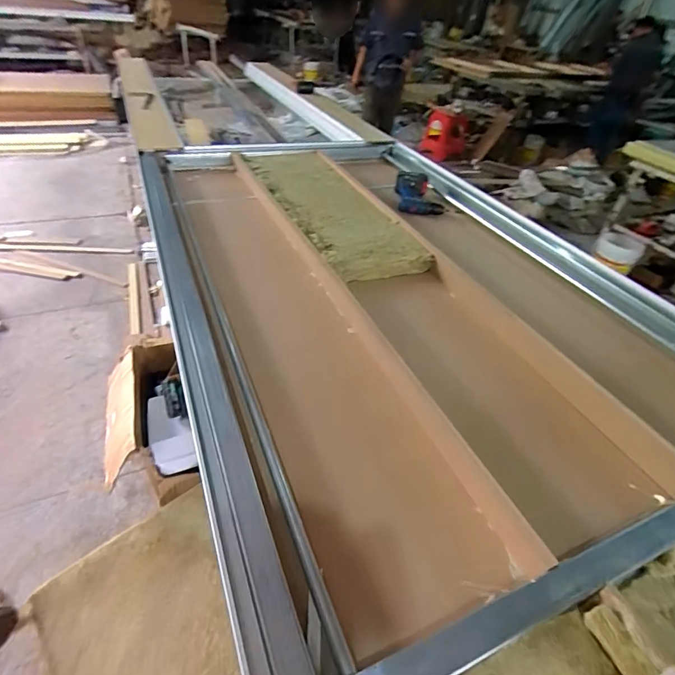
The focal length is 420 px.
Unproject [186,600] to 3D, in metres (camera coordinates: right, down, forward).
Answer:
(-0.420, 0.729, 1.163)

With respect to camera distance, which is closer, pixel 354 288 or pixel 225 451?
pixel 225 451

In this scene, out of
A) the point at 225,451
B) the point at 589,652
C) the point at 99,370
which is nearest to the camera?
the point at 589,652

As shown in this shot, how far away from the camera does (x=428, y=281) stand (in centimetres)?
112.7

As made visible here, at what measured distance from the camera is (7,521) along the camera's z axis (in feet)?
4.818

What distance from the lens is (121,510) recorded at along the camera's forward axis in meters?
1.520

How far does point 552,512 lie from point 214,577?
3.057 feet

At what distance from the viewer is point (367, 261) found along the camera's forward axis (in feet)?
3.590

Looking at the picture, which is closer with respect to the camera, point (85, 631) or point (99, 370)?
point (85, 631)

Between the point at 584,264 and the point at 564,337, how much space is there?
8.87 inches

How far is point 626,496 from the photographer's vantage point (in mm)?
684

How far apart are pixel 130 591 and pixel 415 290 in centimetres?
115.1

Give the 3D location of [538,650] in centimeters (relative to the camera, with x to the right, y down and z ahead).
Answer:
(21.9, 34.0, 46.0)

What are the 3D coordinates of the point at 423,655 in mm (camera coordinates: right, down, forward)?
(88, 328, 435)

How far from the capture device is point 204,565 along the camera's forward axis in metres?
1.183

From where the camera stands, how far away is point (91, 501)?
153.7cm

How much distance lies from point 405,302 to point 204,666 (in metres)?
1.100

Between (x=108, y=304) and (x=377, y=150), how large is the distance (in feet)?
5.769

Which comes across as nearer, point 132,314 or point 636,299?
point 636,299

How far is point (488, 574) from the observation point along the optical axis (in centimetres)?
56.1

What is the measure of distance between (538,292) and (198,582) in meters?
1.281

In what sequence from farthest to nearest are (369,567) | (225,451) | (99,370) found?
(99,370)
(225,451)
(369,567)

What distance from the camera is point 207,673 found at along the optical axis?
1.100 meters
